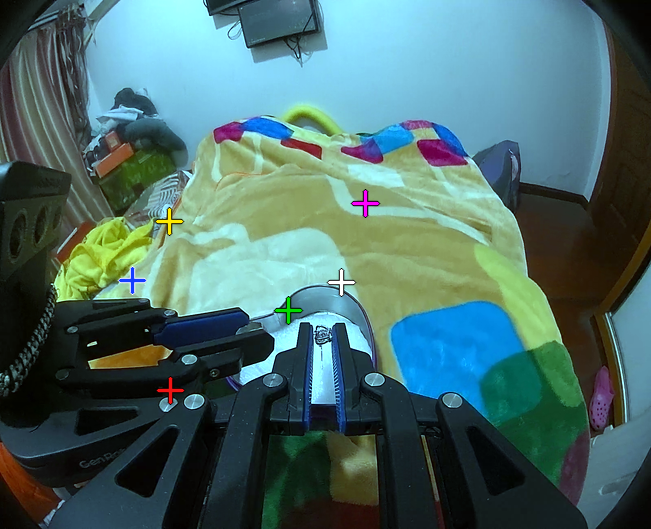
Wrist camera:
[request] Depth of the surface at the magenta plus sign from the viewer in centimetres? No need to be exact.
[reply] 29 cm
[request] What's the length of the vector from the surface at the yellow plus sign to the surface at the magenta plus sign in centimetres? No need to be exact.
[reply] 51 cm
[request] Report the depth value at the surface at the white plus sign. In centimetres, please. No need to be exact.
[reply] 23 cm
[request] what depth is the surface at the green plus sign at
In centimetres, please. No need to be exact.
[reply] 18 cm
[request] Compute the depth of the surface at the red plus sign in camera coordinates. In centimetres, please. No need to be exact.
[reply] 8 cm
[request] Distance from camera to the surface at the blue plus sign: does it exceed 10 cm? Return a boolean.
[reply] true
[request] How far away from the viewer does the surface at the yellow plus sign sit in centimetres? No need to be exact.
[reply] 55 cm
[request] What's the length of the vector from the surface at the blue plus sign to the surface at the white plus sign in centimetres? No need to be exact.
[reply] 29 cm
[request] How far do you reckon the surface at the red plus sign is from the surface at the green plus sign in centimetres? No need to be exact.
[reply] 11 cm
